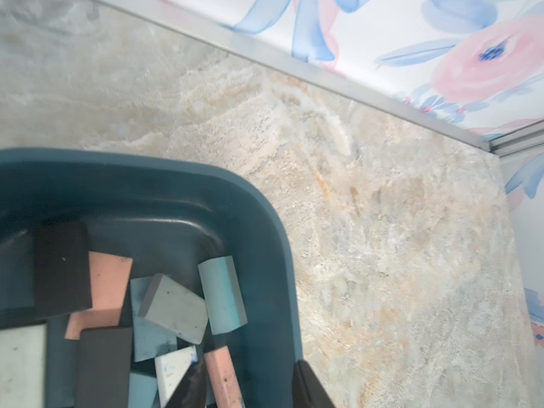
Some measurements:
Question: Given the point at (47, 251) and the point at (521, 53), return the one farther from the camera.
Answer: The point at (521, 53).

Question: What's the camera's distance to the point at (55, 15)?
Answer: 0.173 m.

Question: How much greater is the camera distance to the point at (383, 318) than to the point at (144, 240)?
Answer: 0.113 m.

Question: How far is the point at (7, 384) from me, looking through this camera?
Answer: 0.117 m.

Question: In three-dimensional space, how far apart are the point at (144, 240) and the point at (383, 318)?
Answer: 0.240 m.

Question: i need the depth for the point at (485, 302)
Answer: 0.394 m.

